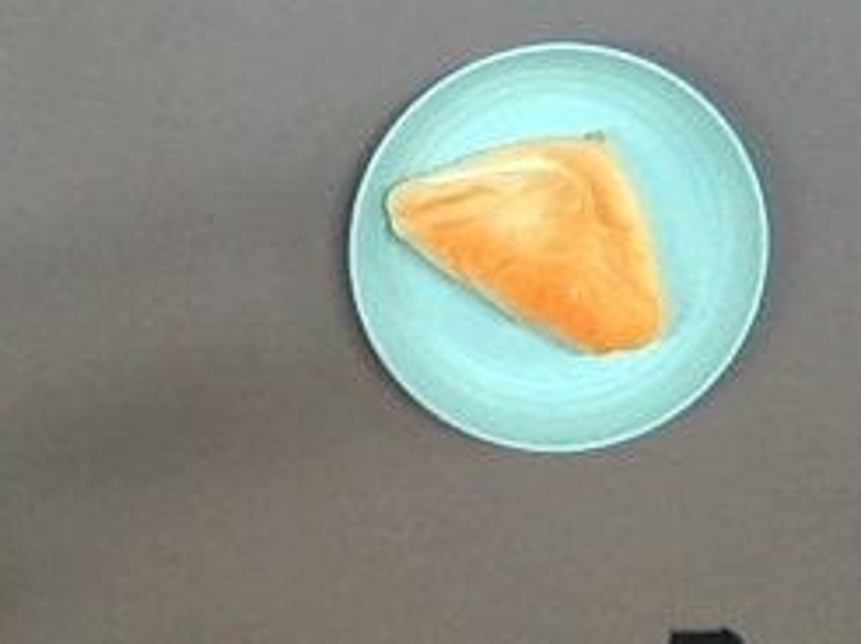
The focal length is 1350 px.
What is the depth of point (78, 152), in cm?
66.6
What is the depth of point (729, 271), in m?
0.661
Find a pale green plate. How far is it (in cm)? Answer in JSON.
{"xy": [481, 369], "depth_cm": 67.2}
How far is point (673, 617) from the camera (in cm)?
69.6
